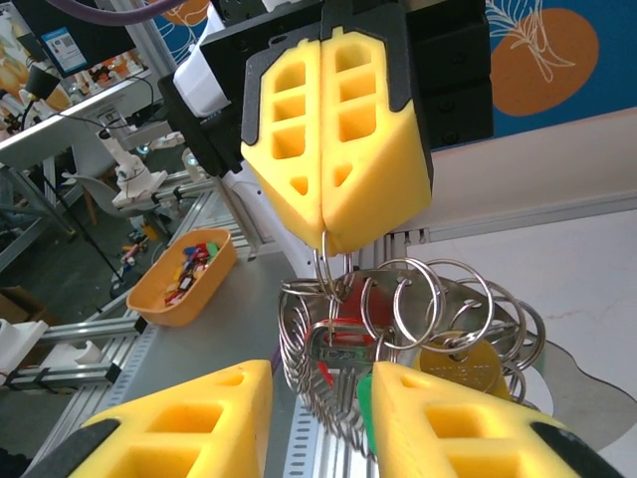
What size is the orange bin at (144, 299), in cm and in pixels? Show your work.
True size ≈ 25.2 cm
Edge pixels: (148, 321), (226, 230)
Size in pixels = √((226 − 148)² + (321 − 230)²) = 120 px
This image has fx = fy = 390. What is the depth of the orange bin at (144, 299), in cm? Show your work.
Depth = focal length × true size / size in pixels = 390 × 25.2 / 120 = 81.9 cm
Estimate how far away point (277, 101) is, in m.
0.11
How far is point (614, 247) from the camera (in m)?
0.59
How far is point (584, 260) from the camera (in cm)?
59.5
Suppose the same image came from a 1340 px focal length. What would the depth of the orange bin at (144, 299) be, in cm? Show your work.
Depth = focal length × true size / size in pixels = 1340 × 25.2 / 120 = 281.4 cm
